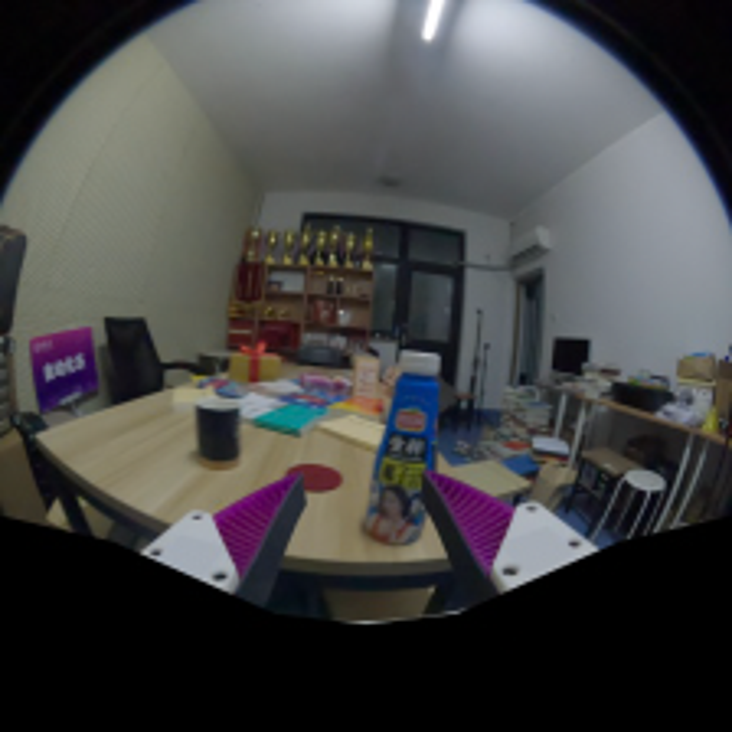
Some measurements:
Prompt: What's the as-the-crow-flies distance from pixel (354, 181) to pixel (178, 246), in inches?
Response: I get 96.0 inches.

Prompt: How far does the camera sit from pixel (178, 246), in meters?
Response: About 1.948 meters from the camera.

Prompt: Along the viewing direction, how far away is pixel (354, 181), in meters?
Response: Depth: 3.254 meters.

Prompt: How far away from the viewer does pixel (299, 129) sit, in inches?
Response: Pixel (299, 129) sits about 79.8 inches away.

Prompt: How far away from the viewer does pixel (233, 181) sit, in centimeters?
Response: Close to 255.2 centimeters.

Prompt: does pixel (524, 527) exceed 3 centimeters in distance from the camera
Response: yes

